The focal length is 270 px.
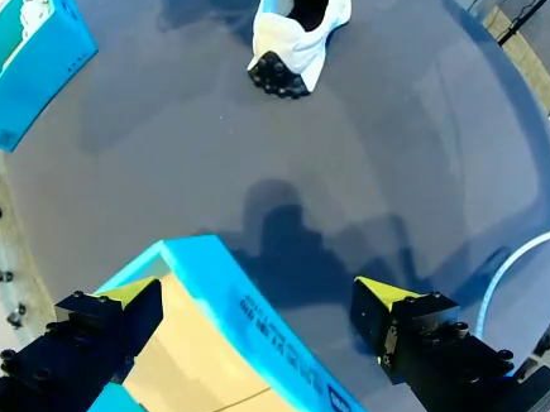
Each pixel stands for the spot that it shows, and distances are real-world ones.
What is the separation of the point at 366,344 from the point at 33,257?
0.57m

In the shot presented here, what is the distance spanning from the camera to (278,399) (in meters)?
0.31

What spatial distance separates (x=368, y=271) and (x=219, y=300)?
0.645ft

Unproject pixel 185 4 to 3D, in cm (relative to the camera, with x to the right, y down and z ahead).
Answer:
(-15.5, -35.4, 35.4)

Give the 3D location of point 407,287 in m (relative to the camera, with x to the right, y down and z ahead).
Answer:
(0.176, 0.111, 0.313)

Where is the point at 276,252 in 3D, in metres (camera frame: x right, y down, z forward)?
(0.002, 0.056, 0.323)

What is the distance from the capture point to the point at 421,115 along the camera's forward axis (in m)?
0.33

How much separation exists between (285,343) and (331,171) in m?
0.21

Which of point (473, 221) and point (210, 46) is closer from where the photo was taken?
point (473, 221)

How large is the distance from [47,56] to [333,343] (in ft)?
2.07

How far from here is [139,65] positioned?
350 mm

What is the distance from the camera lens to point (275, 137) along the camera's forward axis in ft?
1.09

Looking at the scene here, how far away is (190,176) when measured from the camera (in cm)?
33.4

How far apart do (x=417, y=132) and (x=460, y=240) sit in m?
0.17

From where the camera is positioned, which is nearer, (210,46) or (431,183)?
(431,183)

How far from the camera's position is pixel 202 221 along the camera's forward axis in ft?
1.08

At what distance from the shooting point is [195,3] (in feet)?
1.16

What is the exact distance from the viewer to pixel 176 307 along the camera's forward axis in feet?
1.05

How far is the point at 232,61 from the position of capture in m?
0.34

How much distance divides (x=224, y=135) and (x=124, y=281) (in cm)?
22.1

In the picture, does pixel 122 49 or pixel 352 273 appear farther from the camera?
pixel 122 49
